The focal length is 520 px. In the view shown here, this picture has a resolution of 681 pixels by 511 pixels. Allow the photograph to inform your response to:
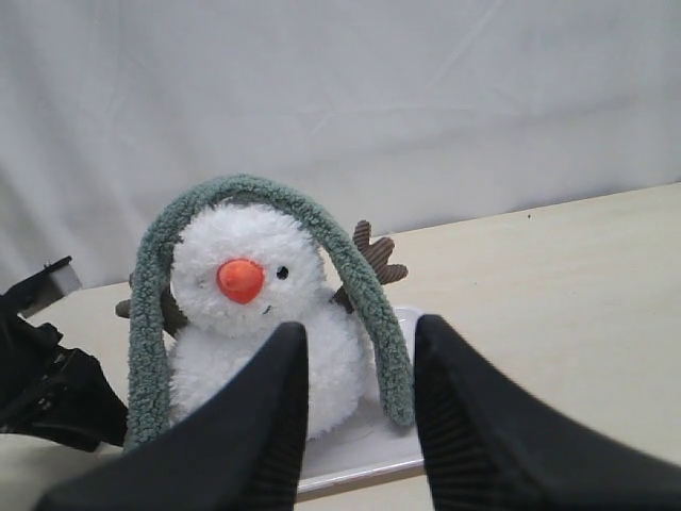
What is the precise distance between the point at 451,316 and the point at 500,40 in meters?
0.326

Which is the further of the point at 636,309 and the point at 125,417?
the point at 636,309

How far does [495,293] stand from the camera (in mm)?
530

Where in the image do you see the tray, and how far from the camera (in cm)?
(367, 448), 38.4 cm

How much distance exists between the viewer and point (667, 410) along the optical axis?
35.8 cm

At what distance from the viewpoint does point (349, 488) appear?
1.172 feet

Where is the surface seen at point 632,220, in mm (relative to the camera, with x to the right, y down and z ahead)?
(335, -16, 604)

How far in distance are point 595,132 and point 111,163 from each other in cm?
61.5

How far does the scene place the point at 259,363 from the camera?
94mm

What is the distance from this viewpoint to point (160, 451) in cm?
6.6

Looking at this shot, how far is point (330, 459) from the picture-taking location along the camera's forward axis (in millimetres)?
382

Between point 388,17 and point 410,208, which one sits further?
point 410,208

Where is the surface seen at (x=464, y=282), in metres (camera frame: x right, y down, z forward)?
(0.133, 0.051, 0.560)

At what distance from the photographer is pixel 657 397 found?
36.9 cm

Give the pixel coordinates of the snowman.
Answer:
[250, 320]

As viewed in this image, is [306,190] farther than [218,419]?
Yes

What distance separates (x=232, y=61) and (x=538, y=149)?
392 millimetres

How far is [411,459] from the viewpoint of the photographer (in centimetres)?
36.6

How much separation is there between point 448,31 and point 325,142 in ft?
0.637
